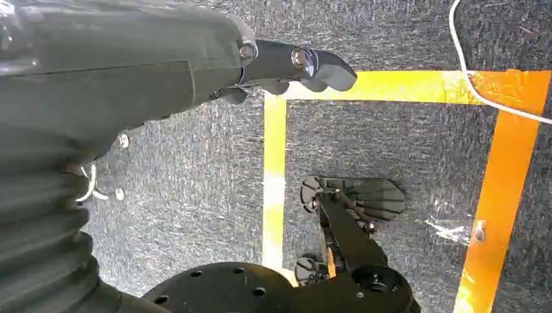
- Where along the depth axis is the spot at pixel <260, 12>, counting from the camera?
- 62.9 cm
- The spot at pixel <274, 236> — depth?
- 70.9 cm
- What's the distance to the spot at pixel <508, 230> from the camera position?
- 48.4 cm
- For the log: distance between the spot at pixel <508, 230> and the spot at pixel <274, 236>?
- 47.8 cm
